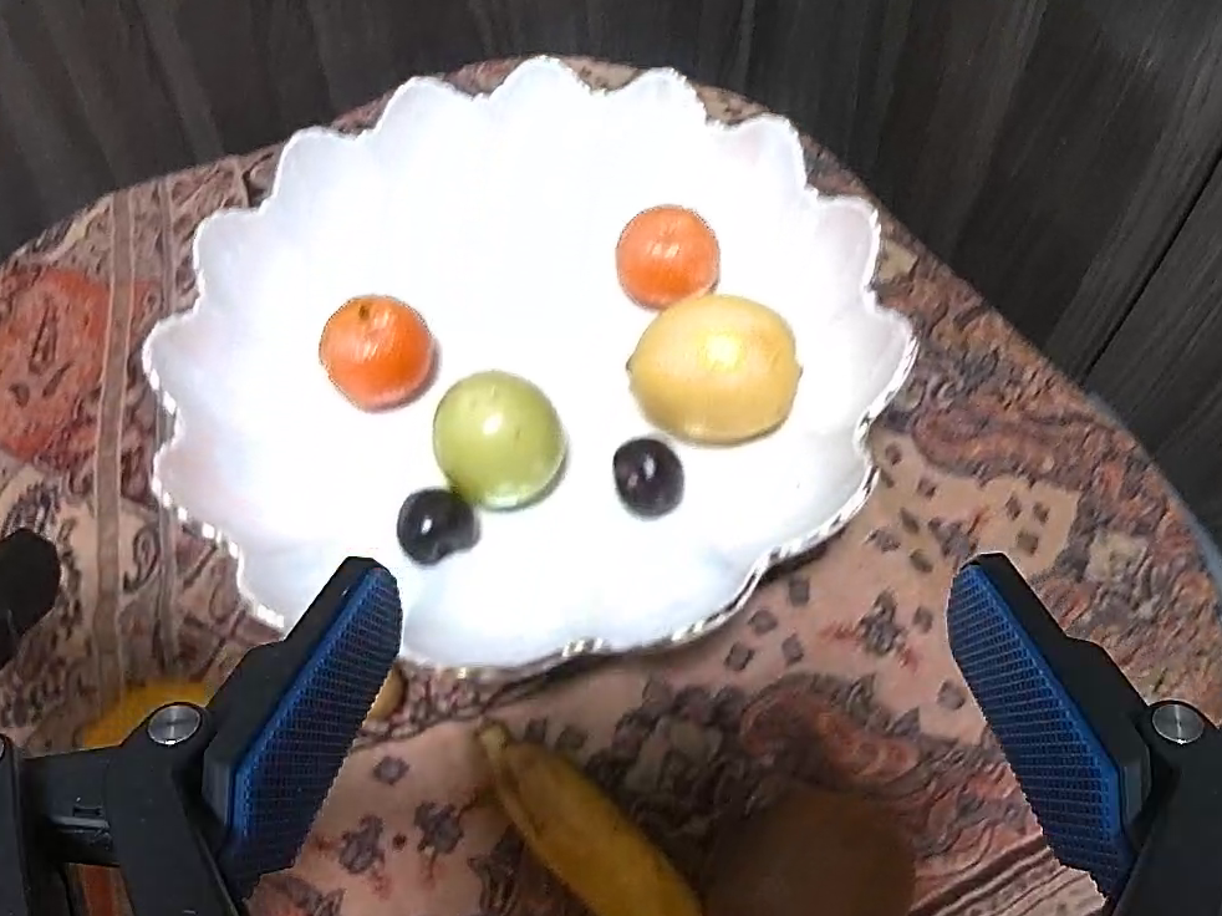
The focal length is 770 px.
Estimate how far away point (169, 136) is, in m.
0.43
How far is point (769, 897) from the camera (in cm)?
16.7
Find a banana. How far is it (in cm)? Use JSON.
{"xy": [575, 831], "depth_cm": 19.1}
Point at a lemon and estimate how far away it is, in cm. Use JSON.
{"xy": [713, 371], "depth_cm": 26.7}
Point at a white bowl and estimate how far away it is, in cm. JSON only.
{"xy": [485, 214], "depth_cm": 35.9}
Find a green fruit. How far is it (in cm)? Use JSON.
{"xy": [499, 438], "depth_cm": 25.4}
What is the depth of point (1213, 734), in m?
0.06
